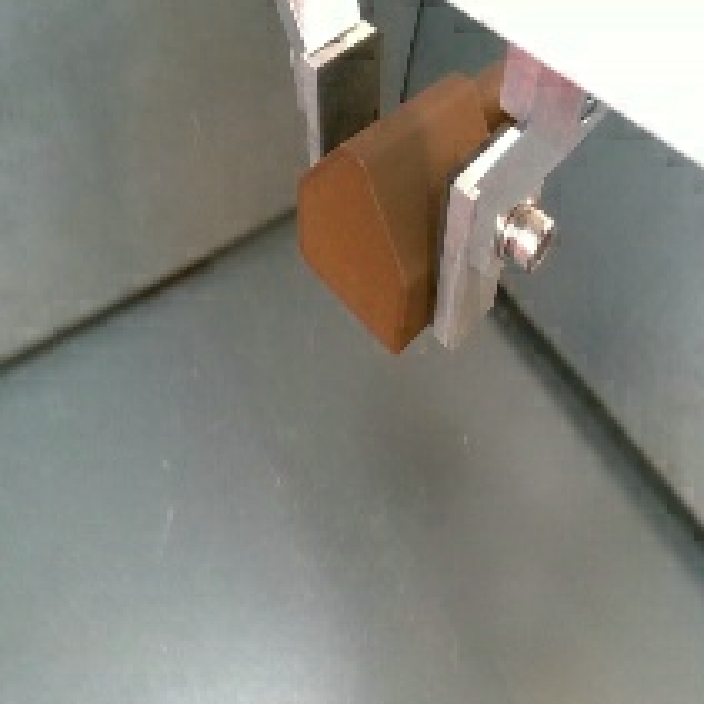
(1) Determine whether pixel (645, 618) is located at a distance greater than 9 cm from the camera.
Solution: Yes
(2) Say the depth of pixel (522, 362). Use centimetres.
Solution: 25 cm
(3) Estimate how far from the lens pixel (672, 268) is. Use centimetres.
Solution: 22 cm
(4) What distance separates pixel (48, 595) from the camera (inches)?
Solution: 8 in
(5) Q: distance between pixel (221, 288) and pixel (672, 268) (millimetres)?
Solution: 208 mm
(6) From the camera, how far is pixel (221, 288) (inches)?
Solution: 11 in
